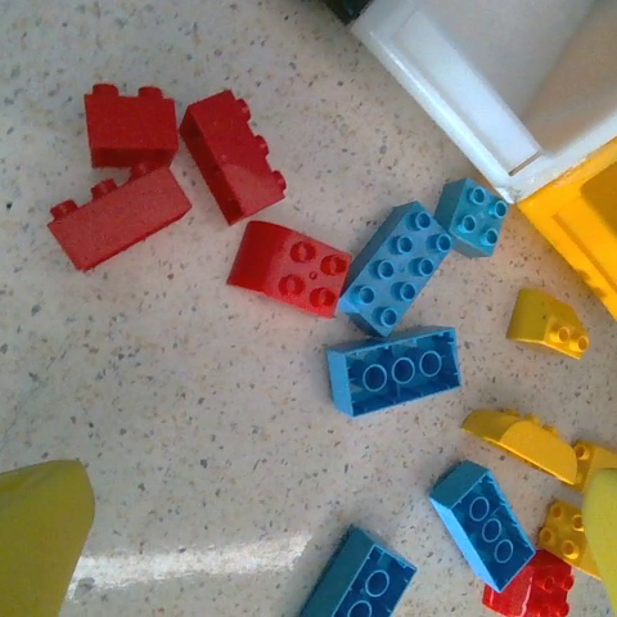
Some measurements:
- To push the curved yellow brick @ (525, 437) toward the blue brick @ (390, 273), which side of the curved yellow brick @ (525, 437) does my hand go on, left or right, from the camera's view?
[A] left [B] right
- [B]
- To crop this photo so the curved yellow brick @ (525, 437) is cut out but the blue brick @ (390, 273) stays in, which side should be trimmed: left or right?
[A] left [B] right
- [B]
